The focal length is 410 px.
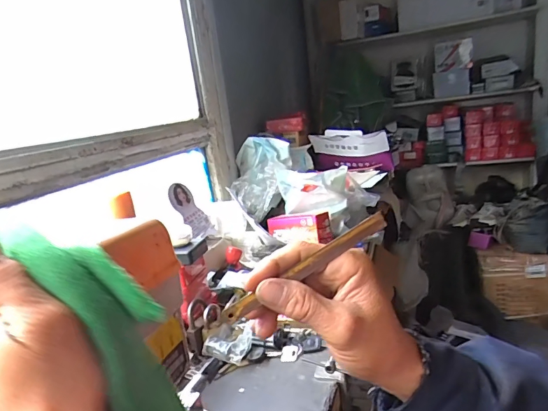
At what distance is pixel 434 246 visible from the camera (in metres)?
1.648

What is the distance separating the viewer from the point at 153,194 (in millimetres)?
962

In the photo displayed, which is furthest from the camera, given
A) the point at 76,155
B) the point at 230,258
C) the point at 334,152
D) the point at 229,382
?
the point at 334,152

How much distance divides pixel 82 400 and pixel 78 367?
17 millimetres

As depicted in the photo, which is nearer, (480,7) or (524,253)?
(480,7)

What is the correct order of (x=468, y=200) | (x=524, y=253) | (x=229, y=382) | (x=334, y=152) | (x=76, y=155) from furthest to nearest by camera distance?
(x=468, y=200) → (x=524, y=253) → (x=334, y=152) → (x=76, y=155) → (x=229, y=382)

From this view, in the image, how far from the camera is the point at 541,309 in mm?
1480

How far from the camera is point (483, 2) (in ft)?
3.679

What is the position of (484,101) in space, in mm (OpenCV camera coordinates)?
(771, -381, 1493)

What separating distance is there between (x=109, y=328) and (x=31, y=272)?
0.167ft

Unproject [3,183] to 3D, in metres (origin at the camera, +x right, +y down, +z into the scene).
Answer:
(-0.347, -0.029, 0.530)

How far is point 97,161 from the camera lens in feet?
2.252

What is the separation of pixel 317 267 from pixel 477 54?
1317 millimetres

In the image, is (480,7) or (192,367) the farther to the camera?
(480,7)

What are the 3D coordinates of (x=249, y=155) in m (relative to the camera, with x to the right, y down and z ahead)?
(-0.068, -0.140, 1.142)

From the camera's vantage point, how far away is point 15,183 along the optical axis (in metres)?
0.548

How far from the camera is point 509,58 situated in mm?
1304

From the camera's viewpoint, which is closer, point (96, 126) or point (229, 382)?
point (229, 382)

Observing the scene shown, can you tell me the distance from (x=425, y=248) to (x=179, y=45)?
48.32 inches

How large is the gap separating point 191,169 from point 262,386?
0.620m

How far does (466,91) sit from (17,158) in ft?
4.703

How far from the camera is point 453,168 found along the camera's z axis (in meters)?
1.751

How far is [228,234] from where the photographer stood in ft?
3.239
